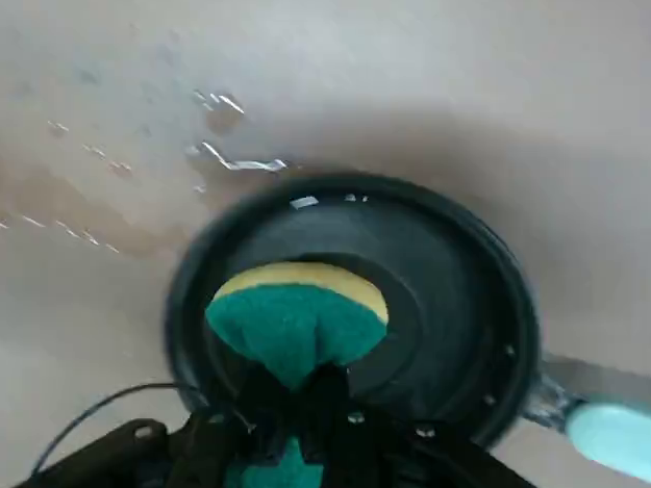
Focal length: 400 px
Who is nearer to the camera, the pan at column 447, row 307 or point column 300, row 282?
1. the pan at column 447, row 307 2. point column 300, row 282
2
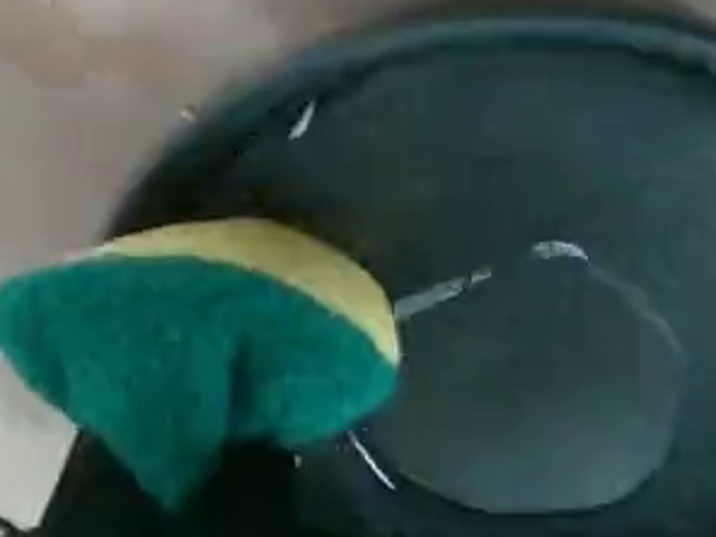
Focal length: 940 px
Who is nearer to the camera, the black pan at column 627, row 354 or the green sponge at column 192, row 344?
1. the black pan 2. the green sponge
2
